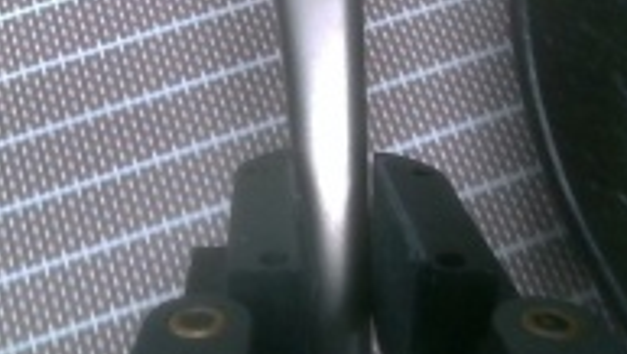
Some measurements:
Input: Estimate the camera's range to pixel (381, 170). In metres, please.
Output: 0.098 metres.
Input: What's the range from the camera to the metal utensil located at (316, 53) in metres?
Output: 0.096 metres.
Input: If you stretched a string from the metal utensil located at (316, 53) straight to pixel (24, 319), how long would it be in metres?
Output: 0.075 metres.
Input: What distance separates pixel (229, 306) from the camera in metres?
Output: 0.074 metres.
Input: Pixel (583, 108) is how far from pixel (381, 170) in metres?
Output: 0.044 metres.
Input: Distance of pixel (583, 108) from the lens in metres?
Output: 0.122 metres.
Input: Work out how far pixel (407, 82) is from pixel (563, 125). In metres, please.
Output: 0.034 metres.
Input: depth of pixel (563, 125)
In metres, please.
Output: 0.119 metres.
